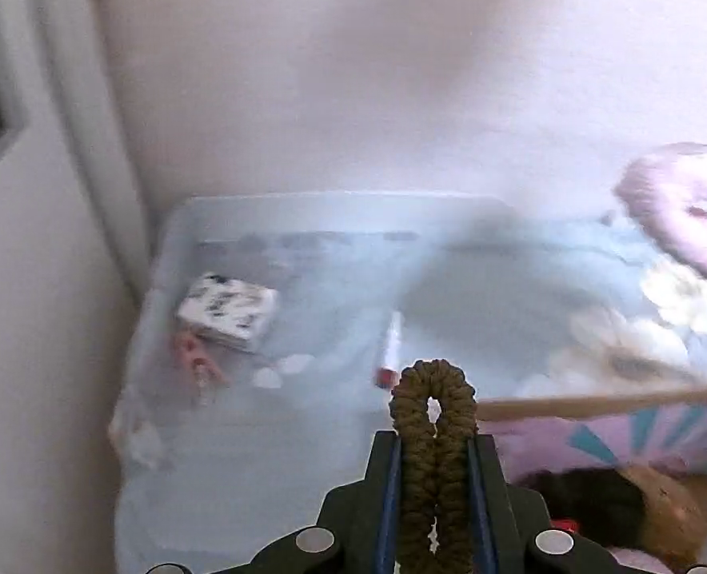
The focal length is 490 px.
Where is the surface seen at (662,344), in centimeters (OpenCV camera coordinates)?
(27.1, 4.6, 37.1)

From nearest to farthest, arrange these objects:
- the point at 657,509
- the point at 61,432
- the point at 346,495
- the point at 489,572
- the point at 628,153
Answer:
the point at 489,572, the point at 346,495, the point at 657,509, the point at 61,432, the point at 628,153

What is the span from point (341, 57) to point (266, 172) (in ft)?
0.391

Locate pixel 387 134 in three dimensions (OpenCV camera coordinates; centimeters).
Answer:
(2.4, -12.3, 38.3)

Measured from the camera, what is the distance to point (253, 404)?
13.40 inches

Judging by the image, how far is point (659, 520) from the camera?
21.9cm

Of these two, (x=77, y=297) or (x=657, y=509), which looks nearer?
(x=657, y=509)

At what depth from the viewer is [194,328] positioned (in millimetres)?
372

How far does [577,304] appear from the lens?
1.326 feet

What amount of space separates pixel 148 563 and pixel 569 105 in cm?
45.6

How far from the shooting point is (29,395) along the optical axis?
264mm

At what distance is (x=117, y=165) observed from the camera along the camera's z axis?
351mm

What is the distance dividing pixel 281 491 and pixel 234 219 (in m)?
0.245

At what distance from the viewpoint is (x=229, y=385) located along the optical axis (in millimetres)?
351

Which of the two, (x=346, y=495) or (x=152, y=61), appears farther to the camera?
(x=152, y=61)

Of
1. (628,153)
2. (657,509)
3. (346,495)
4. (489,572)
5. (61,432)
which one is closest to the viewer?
(489,572)

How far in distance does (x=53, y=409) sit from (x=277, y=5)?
1.018 feet

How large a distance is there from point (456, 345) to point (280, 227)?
19.2 centimetres

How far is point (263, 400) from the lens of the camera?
342 millimetres

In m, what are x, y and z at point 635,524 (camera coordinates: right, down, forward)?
(0.153, 0.129, 0.215)

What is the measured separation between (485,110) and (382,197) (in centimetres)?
11.8

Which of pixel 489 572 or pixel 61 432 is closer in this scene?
pixel 489 572

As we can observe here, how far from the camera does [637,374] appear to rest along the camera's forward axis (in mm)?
350
